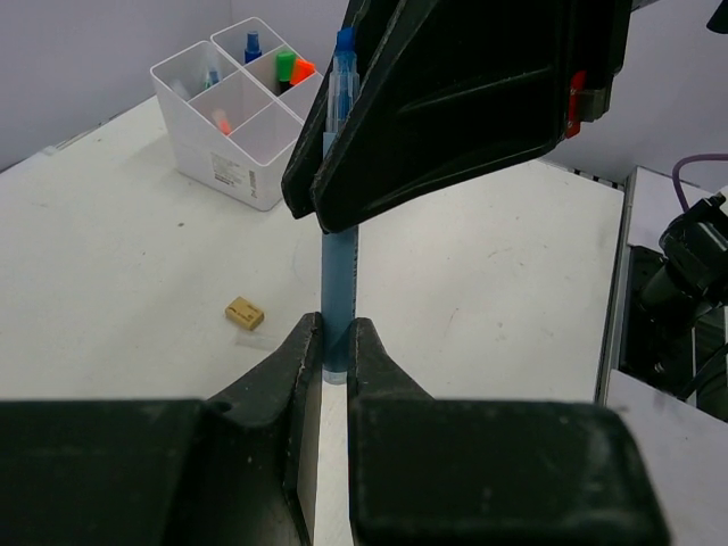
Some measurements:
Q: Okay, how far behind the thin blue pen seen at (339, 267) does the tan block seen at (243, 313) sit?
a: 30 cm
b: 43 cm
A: a
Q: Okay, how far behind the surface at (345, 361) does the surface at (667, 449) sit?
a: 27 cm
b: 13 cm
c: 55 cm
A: a
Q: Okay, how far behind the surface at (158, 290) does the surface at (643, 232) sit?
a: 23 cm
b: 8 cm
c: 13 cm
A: c
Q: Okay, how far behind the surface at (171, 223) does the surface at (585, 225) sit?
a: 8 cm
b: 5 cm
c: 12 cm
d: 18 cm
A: a
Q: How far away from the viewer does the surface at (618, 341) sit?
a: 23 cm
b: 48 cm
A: b
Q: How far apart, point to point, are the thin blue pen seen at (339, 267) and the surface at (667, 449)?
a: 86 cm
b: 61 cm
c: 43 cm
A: c
